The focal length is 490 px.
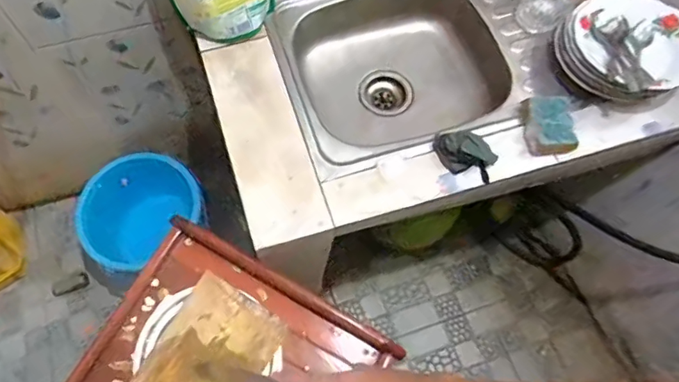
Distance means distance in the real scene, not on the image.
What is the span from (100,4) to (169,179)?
20.11 inches

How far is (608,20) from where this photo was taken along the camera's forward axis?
89.8 cm

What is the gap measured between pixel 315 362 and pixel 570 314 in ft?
3.536

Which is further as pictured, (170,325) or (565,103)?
(565,103)

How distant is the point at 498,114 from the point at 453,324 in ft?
2.439

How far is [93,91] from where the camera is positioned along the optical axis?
1.009 m

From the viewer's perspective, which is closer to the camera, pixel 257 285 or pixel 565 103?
pixel 257 285

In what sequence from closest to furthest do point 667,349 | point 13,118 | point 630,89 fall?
point 630,89
point 13,118
point 667,349

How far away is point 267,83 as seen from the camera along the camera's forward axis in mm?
859

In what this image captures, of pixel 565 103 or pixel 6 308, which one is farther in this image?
pixel 6 308

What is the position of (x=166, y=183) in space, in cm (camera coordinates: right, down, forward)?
(-45.6, -1.9, 122.8)

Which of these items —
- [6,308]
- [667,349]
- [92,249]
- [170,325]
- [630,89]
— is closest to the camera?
[170,325]

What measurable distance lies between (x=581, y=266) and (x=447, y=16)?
883 mm

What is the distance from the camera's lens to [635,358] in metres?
1.553

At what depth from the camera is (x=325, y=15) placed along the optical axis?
1076mm

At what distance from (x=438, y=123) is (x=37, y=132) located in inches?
36.67

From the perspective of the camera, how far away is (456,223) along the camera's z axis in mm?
1561

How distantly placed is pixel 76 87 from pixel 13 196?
51.6 cm

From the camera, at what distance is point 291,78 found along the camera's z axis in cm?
87.7

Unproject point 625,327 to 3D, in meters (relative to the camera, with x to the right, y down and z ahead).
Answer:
(0.830, 0.399, 1.537)

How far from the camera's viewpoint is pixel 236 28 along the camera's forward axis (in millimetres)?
872

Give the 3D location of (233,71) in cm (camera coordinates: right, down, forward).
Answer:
(-19.5, -21.9, 86.3)

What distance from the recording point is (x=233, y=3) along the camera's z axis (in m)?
0.831
